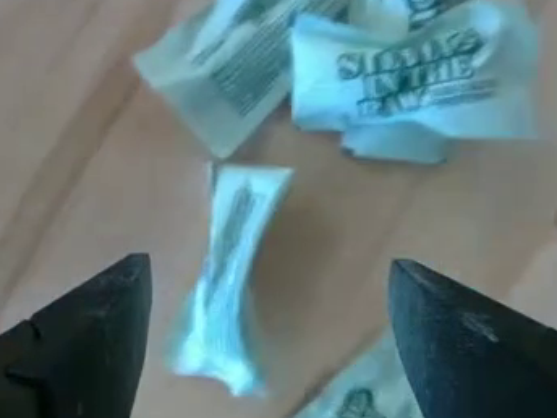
which way to nudge the arm for the pale green-and-white wrapper near (211, 345), left or right
left
In its own camera frame, must the tool tip rise or drop to point straight at the pale green-and-white wrapper near (211, 345)?
down
